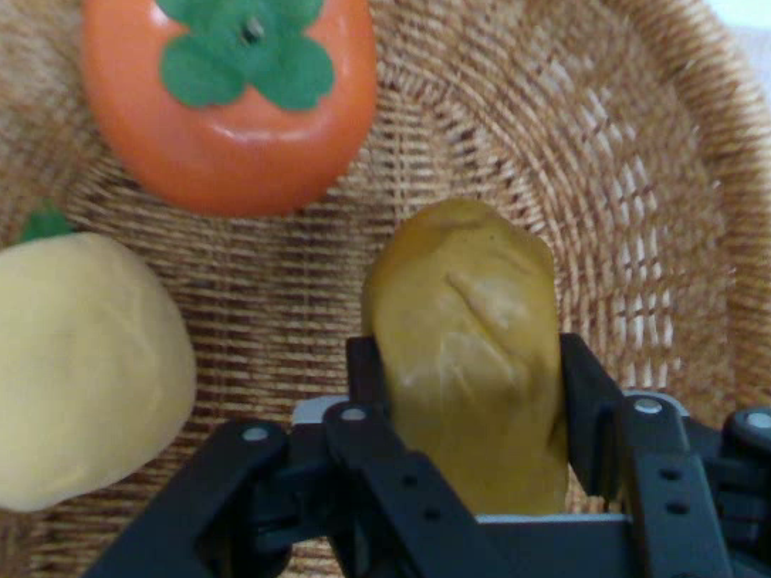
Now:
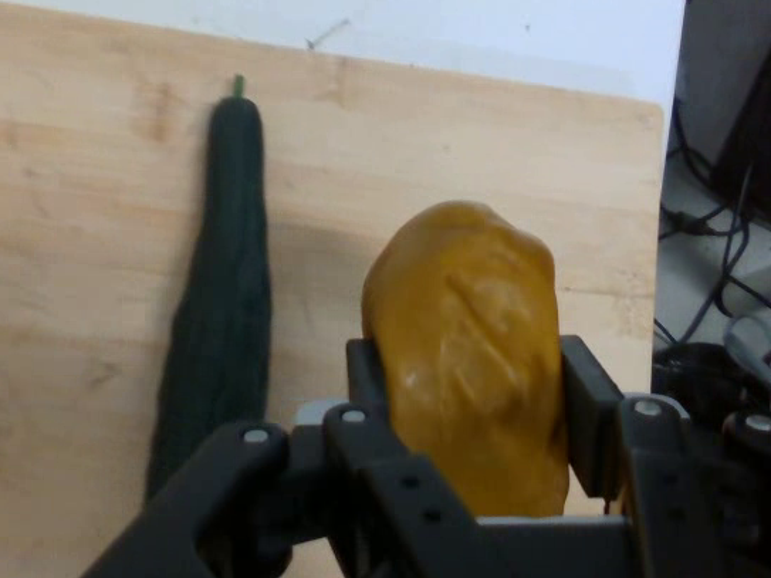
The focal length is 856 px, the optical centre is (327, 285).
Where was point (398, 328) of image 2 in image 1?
moved
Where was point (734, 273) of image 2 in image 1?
out of view
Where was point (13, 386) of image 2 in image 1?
out of view
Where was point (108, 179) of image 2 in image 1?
out of view
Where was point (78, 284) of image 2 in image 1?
out of view
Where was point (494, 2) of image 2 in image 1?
out of view
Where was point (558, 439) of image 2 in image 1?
moved
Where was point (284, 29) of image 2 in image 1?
out of view
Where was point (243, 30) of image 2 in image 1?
out of view
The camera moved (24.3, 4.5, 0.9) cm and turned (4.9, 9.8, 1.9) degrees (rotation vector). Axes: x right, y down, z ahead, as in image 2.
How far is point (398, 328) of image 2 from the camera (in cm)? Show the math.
Match in image 1: it moved, so can't triangulate
Depth by eye ≈ 18.5 cm
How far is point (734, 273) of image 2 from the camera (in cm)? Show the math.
Match in image 1: out of view, so can't triangulate
Depth by eye ≈ 95.1 cm
